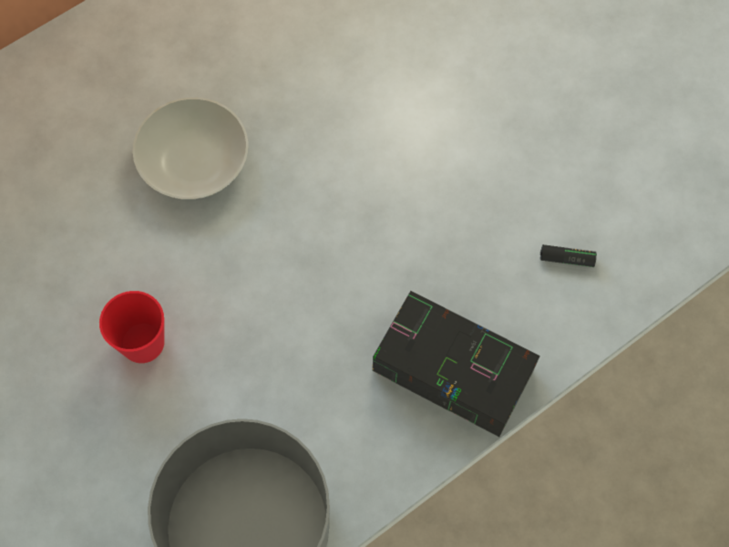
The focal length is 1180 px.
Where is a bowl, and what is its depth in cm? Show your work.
Position in the image: (190, 148)
Edges: (133, 148), (247, 148)
Span in pixels = 247 − 133 = 114 px
Actual span ≈ 15.0 cm
Distance from the camera = focal length × actual span ÷ span in pixels = 1180 × 15.0 ÷ 114 = 155.3 cm
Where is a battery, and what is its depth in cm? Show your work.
Position in the image: (568, 255)
Edges: (541, 252), (595, 259)
Span in pixels = √((595 − 541)² + (259 − 252)²) = 54 px
Actual span ≈ 7.0 cm
Distance from the camera = focal length × actual span ÷ span in pixels = 1180 × 7.0 ÷ 54 = 153.0 cm
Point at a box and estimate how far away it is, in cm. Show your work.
Position in the image: (455, 363)
Edges: (388, 329), (520, 396)
Span in pixels = √((520 − 388)² + (396 − 329)²) = 148 px
Actual span ≈ 17.7 cm
Distance from the camera = focal length × actual span ÷ span in pixels = 1180 × 17.7 ÷ 148 = 141.1 cm
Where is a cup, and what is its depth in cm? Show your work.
Position in the image: (134, 325)
Edges: (132, 291), (132, 360)
Span in pixels = 360 − 291 = 69 px
Actual span ≈ 8.4 cm
Distance from the camera = focal length × actual span ÷ span in pixels = 1180 × 8.4 ÷ 69 = 143.7 cm
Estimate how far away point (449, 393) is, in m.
1.41
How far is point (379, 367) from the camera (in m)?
1.45
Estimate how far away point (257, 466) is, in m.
1.43
